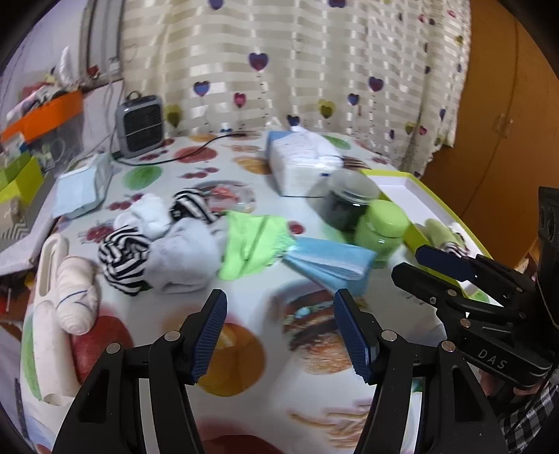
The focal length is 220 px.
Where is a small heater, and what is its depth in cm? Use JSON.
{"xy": [140, 115], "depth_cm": 33.2}
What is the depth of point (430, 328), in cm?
18.2
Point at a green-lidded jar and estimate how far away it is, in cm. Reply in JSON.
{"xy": [383, 226], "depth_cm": 20.9}
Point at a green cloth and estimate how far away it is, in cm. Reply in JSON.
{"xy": [257, 240], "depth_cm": 21.3}
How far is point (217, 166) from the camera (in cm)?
36.7
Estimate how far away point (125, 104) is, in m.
0.29
